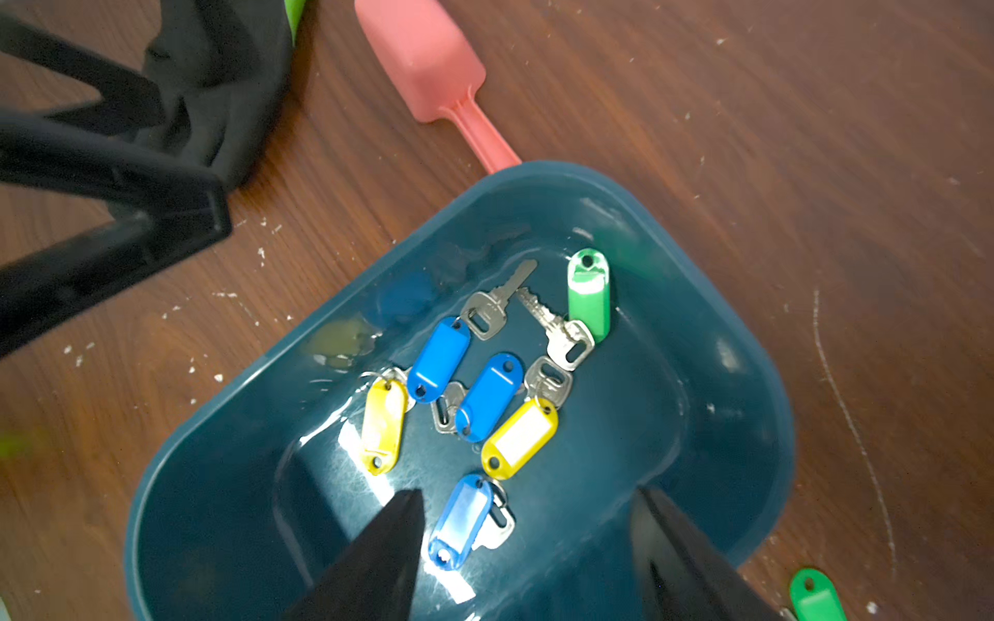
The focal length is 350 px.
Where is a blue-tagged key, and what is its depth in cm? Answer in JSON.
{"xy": [492, 393], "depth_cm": 19.8}
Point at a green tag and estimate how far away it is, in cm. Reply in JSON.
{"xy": [588, 272], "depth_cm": 19.0}
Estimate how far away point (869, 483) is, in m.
0.187
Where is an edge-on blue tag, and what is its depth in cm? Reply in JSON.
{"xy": [471, 501], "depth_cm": 18.8}
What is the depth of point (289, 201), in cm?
23.5
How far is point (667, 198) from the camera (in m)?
0.223
